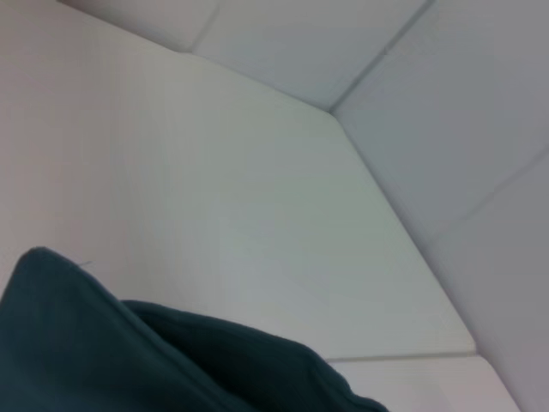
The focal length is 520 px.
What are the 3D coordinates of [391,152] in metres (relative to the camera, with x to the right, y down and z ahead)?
(0.238, -0.110, 1.013)

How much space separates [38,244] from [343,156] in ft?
2.250

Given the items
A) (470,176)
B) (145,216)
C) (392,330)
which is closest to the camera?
(145,216)

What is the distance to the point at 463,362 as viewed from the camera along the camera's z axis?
2.561ft

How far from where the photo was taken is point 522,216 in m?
0.827

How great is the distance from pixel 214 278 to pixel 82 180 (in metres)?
0.171

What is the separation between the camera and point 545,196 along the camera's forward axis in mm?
806

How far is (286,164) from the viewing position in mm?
857

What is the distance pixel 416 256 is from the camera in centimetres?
93.2

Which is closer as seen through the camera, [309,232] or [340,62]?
[309,232]

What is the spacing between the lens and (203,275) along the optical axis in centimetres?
55.6

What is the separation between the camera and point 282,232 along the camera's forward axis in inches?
28.03

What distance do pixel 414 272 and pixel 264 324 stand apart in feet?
1.338

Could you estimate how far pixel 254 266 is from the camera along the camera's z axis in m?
0.621

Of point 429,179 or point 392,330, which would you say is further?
point 429,179

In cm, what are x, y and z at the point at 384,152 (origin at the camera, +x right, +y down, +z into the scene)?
(22.7, -11.1, 102.5)

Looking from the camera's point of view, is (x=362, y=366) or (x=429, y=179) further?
(x=429, y=179)

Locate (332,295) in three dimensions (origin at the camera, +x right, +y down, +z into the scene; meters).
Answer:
(0.083, 0.114, 0.685)

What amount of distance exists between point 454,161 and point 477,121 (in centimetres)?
7.6

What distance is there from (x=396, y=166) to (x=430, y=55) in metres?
0.212

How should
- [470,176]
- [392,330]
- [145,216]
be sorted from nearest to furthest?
[145,216], [392,330], [470,176]

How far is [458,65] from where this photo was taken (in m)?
0.926

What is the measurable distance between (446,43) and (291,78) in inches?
11.37
